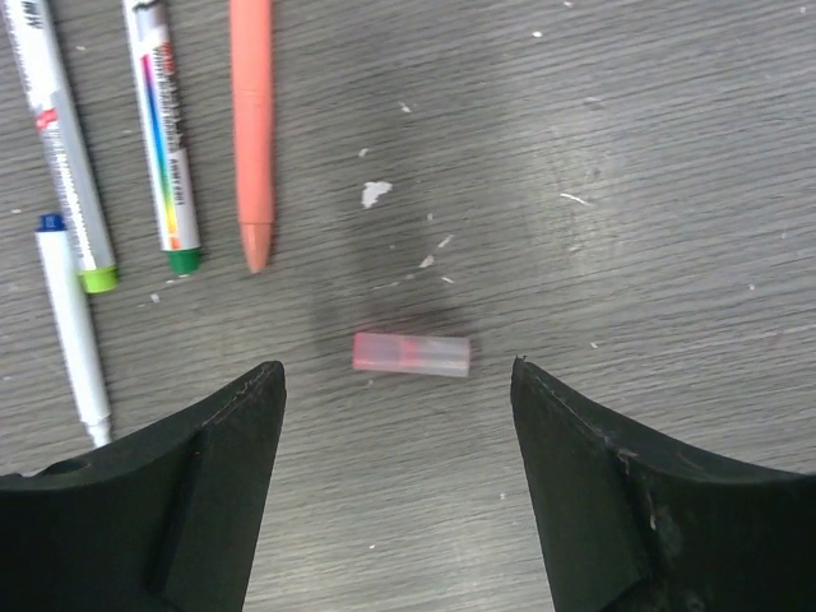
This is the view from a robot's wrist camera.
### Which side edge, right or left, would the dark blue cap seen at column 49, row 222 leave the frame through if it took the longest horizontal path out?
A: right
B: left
A: right

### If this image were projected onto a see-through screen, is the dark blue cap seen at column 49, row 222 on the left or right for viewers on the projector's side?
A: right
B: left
B: left

